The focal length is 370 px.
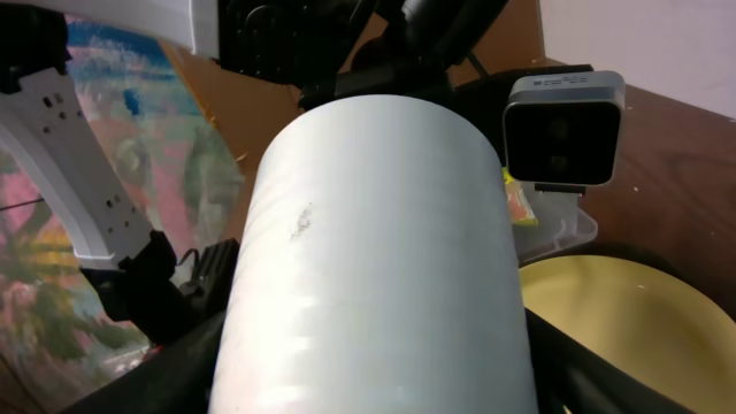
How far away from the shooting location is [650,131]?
499 mm

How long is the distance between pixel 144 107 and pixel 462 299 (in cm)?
107.0

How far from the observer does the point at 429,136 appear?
83mm

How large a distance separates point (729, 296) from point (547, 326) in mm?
335

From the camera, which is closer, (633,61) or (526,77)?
(526,77)

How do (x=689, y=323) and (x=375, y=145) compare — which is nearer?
(x=375, y=145)

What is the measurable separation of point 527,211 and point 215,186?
2.771 feet

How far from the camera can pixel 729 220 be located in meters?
0.350

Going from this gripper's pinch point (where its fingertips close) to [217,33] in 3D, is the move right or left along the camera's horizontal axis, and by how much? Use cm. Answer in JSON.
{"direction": "left", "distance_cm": 8.4}

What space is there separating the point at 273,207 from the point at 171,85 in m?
1.004

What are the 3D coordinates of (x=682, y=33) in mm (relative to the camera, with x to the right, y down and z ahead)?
(412, -223, 480)

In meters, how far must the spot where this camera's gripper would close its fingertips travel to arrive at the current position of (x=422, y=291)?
0.040

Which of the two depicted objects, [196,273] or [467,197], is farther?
[196,273]

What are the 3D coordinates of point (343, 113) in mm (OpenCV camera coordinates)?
(-5, -21, 86)

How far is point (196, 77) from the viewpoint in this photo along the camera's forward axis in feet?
2.869

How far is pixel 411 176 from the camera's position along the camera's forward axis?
76 mm

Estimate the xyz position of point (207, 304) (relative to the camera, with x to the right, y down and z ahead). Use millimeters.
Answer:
(-221, 139, 523)

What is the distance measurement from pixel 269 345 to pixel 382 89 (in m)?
0.123

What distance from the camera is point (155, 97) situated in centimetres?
92.6

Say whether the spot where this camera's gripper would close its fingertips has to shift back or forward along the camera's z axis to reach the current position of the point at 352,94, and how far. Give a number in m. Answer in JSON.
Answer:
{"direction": "forward", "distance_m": 0.065}

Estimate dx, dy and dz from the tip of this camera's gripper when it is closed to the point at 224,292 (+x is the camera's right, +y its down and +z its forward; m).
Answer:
(-0.210, 0.096, 0.465)

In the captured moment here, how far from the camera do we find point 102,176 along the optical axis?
0.370m

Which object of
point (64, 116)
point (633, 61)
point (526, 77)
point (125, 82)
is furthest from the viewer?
point (125, 82)

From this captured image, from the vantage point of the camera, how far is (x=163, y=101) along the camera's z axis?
933mm

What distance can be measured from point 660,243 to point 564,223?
90 millimetres

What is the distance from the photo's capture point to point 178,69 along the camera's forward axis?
87.2 centimetres

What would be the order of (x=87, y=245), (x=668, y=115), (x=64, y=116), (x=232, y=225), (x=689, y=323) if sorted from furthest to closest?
(x=232, y=225), (x=668, y=115), (x=87, y=245), (x=64, y=116), (x=689, y=323)
